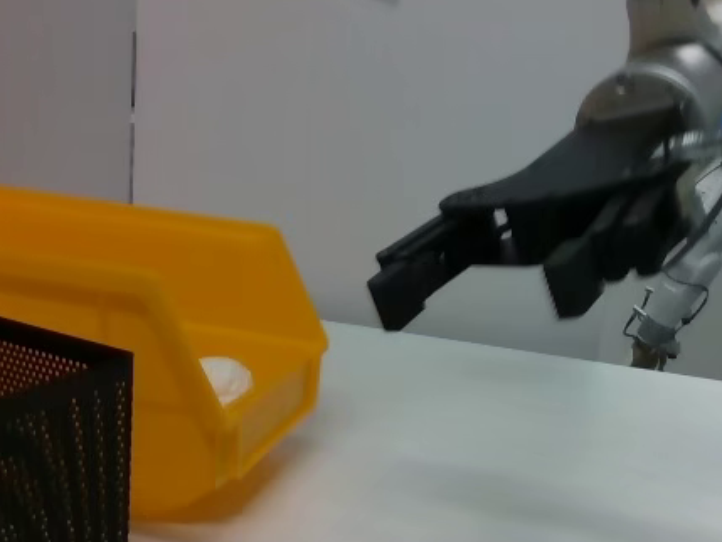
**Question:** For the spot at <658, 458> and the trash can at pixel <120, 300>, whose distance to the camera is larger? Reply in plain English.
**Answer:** Given the spot at <658, 458> and the trash can at pixel <120, 300>, the farther one from the lens is the spot at <658, 458>.

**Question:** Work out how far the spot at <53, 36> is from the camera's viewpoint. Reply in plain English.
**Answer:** The distance from the camera to the spot at <53, 36> is 849 millimetres.

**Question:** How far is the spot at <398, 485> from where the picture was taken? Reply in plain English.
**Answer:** The distance from the camera to the spot at <398, 485> is 530 millimetres.

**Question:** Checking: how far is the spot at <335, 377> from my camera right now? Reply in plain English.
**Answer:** The spot at <335, 377> has a depth from the camera of 695 millimetres.

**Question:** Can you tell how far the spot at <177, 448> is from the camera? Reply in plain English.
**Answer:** The spot at <177, 448> sits 446 millimetres from the camera.

